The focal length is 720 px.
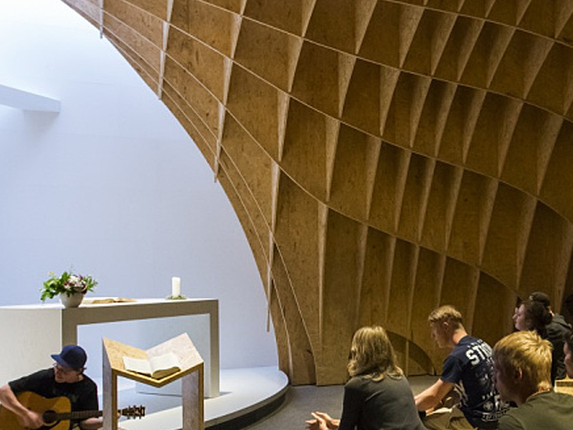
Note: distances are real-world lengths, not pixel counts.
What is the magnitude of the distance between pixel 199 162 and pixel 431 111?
6.38 meters

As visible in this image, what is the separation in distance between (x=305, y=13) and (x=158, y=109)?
6.84m

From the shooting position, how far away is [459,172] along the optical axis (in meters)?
14.4

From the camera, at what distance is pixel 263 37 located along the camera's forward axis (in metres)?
13.2

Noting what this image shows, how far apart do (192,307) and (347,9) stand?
18.7 ft

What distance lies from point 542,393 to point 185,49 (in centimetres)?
1124

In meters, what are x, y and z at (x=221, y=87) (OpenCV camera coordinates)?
(-1.06, -2.25, 13.65)

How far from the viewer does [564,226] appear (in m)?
15.0

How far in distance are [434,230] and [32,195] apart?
892 cm

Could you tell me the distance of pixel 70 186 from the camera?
17.5 metres

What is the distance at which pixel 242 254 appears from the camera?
18.0 metres

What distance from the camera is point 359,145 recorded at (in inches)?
563

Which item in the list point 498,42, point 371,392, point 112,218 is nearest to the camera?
point 371,392

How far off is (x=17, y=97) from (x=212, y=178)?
432cm

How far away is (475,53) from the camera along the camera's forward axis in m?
13.2

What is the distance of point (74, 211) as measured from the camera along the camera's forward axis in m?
17.5

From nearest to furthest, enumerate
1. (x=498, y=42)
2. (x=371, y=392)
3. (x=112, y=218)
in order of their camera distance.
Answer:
(x=371, y=392)
(x=498, y=42)
(x=112, y=218)

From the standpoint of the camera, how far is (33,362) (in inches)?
369

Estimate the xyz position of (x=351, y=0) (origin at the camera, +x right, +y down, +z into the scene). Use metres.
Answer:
(1.20, -3.68, 12.85)

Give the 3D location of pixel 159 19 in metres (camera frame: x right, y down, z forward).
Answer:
(-1.94, -3.14, 12.63)

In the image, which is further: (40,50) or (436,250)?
(40,50)

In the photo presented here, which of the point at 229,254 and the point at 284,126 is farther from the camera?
the point at 229,254

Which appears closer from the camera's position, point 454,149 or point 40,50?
point 454,149
